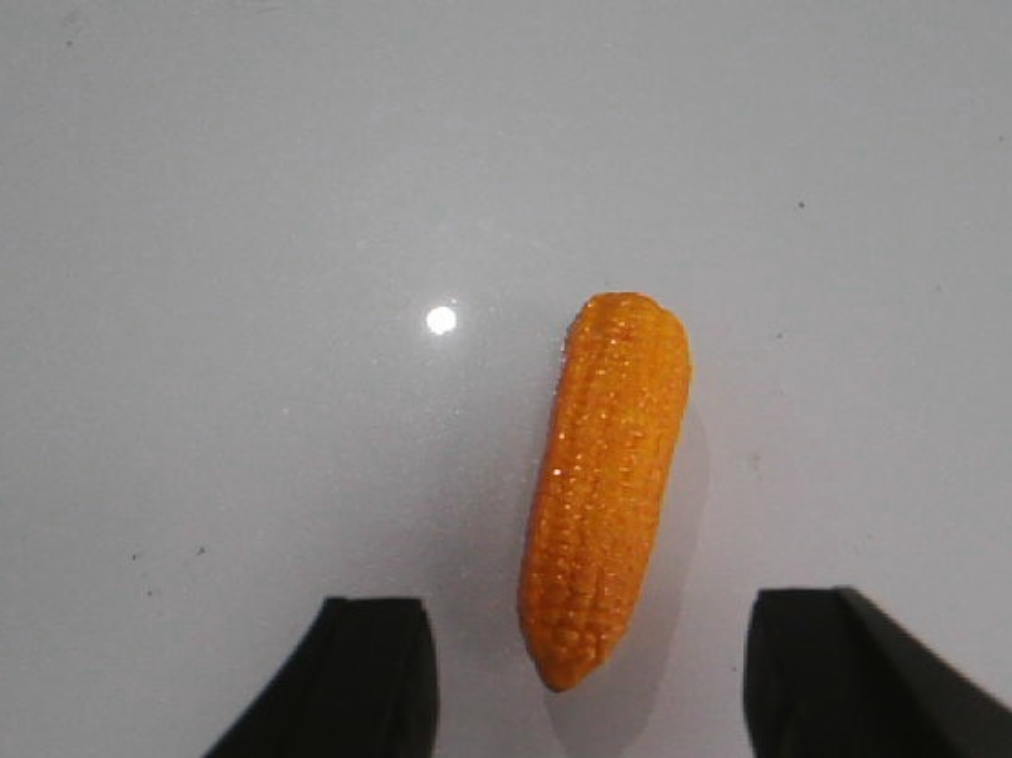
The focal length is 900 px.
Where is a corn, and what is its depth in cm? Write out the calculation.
Pixel: (621, 393)
Edge pixels: (561, 689), (642, 295)
Span in the image = √((642 - 561)² + (689 - 295)²) = 402 px
Real span ≈ 13.3 cm
Depth = focal length · real span / span in the image = 900 · 13.3 / 402 = 29.8 cm
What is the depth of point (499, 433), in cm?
33.6
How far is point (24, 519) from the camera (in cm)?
32.6
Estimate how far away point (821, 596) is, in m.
0.109
